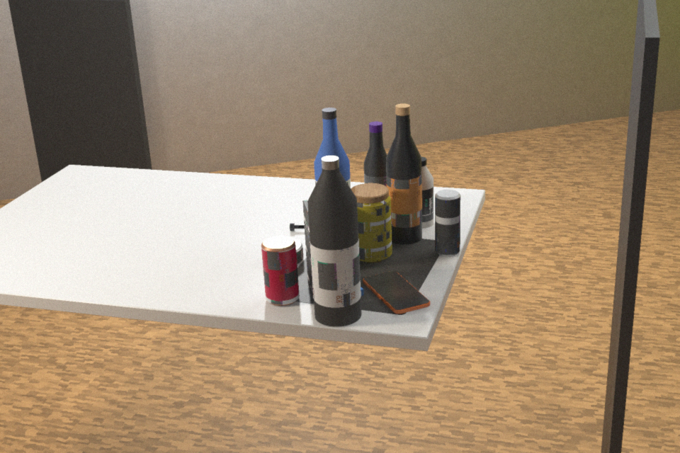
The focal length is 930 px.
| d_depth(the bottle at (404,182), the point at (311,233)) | 0.30 m |
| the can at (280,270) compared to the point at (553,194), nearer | the can at (280,270) |
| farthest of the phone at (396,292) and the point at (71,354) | the point at (71,354) |
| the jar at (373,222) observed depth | 1.90 m |
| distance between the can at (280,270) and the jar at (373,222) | 0.25 m |
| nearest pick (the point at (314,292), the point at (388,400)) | the point at (314,292) |
